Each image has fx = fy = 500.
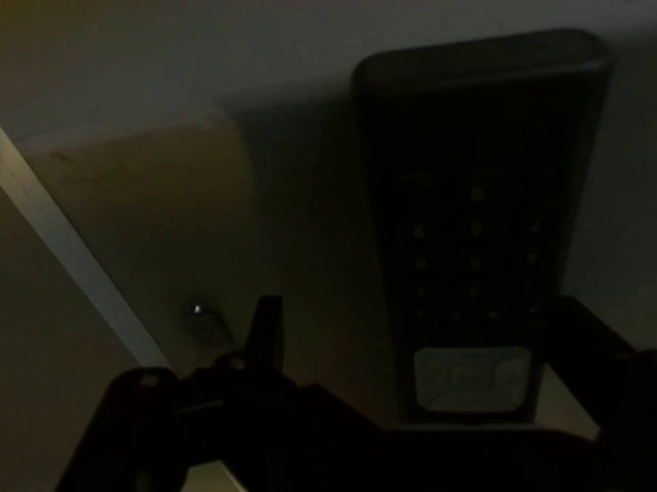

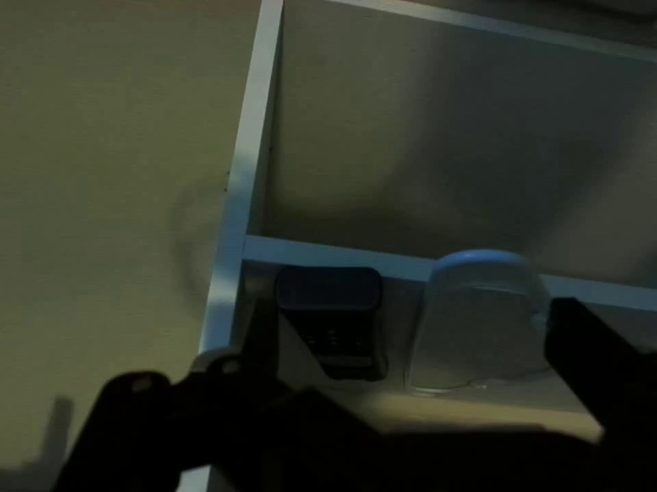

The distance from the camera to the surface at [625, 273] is 653 mm.
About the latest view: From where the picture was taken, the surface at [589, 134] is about 430 mm away.
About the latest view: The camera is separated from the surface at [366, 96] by 407 mm.
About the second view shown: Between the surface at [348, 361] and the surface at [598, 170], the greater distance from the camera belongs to the surface at [598, 170].
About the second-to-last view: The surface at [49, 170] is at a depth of 147 mm.
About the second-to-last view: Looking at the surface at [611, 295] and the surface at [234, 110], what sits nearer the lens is the surface at [234, 110].
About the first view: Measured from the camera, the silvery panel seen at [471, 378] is 157 mm away.
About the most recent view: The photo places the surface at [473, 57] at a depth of 362 mm.
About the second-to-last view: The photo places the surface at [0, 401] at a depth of 217 mm.
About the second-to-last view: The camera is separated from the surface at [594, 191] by 135 mm.
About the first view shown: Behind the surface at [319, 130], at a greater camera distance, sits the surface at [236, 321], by 54 mm.
